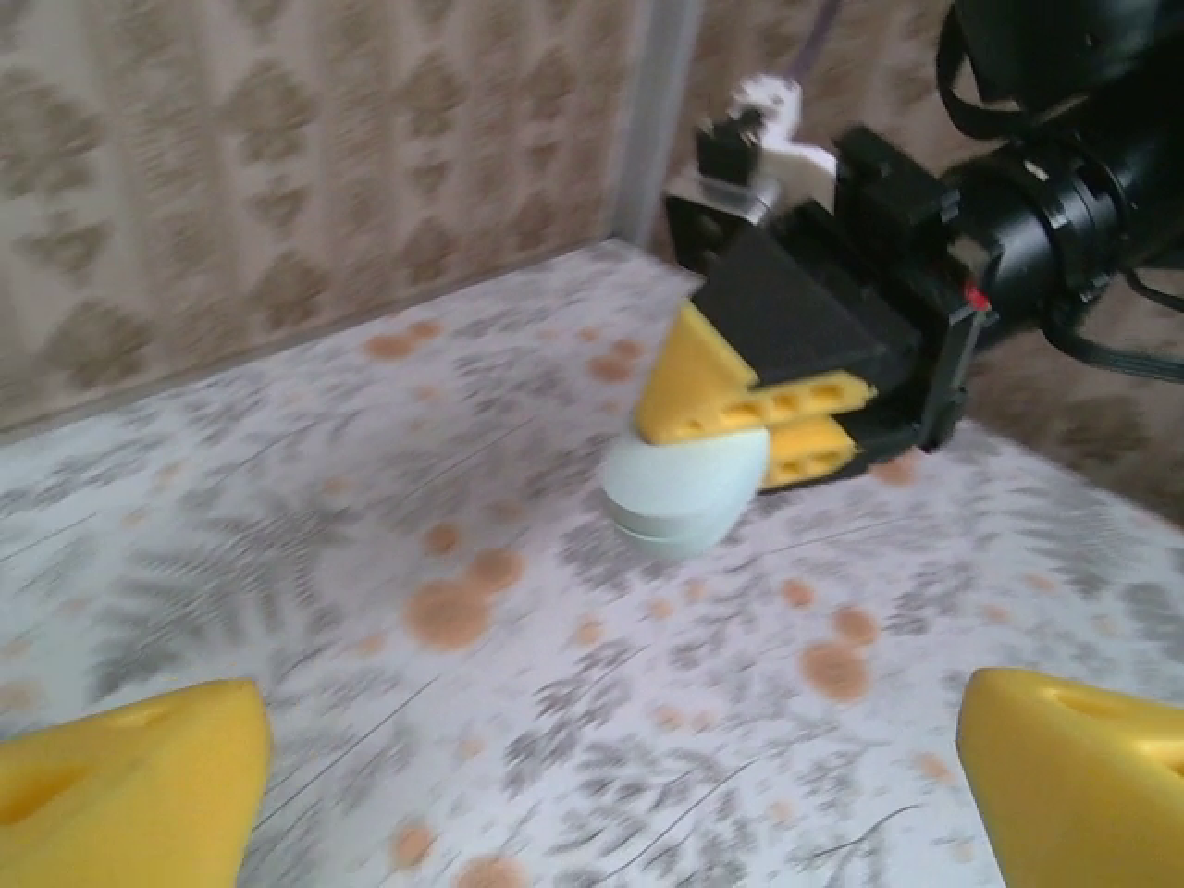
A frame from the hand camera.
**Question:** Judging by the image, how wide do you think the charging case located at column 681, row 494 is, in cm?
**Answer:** My estimate is 3.1 centimeters.

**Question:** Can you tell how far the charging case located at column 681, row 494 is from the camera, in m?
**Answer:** It's roughly 0.197 meters from the lens.

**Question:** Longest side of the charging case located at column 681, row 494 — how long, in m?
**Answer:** Maybe 0.044 meters.

